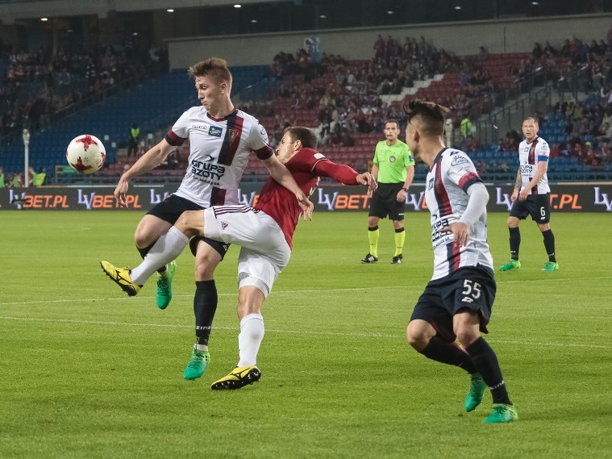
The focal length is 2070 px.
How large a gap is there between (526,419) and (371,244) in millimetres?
22858

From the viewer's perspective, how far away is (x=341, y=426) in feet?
37.9

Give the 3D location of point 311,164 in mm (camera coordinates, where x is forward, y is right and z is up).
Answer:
(14654, 40, 456)

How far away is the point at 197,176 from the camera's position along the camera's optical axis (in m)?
16.1

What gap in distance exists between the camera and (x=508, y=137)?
7690 centimetres

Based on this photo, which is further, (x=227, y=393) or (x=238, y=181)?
(x=238, y=181)

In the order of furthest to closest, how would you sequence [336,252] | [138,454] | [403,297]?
[336,252] → [403,297] → [138,454]

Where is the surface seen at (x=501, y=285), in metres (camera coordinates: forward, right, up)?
(27.23, 2.57, -0.73)

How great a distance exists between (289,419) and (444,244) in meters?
1.37

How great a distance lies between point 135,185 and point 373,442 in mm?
64151

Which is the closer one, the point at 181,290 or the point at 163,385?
the point at 163,385

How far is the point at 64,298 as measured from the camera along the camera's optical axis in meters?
24.5

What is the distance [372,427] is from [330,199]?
5824 cm

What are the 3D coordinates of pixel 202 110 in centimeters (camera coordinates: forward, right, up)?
(1597, -79, 92)

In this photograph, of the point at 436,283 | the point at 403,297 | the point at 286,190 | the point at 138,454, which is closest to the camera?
the point at 138,454

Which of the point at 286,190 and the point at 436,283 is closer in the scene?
the point at 436,283

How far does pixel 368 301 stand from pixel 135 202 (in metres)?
51.4

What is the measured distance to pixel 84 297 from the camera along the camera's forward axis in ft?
81.1

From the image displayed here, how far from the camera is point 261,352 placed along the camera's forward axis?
55.4 ft

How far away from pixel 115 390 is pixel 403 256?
23.2 meters

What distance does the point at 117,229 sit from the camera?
52506 millimetres

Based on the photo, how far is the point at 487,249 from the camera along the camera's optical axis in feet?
39.6

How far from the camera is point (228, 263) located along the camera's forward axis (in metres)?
34.7
